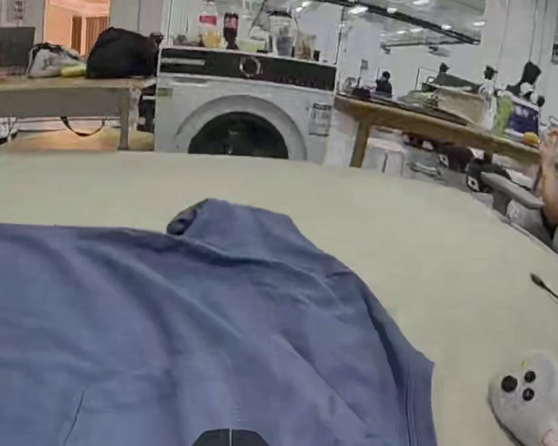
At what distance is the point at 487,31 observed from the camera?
5.364 metres

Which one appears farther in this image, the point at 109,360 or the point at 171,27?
the point at 171,27

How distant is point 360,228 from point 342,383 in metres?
0.352

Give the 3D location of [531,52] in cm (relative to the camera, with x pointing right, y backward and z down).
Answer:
(407.4, -498.0, -278.8)

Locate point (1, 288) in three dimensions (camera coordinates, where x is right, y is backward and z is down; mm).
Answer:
(-261, -293, 56)

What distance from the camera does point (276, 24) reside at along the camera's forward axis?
1280 millimetres

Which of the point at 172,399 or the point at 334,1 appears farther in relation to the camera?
the point at 334,1

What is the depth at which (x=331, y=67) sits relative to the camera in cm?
121.7

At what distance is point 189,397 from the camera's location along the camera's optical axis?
232mm

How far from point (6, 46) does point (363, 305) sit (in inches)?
62.10

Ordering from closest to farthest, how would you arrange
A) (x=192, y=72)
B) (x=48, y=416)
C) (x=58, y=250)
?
(x=48, y=416) → (x=58, y=250) → (x=192, y=72)

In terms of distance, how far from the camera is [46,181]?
0.602 m

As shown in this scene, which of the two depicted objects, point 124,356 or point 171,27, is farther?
point 171,27

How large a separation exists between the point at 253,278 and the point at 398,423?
189 mm

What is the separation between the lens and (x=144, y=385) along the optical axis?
234mm

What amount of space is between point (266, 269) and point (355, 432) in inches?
7.69

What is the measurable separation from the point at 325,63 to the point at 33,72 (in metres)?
1.010

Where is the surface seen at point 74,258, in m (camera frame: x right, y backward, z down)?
(-0.204, -0.345, 0.033)

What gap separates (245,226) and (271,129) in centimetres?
88.3

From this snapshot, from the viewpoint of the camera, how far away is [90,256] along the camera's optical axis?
1.169 feet

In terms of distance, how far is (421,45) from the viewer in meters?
7.092

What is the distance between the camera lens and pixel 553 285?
1.715 ft

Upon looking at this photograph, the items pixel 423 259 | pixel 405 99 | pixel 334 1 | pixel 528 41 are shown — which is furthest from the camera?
pixel 334 1
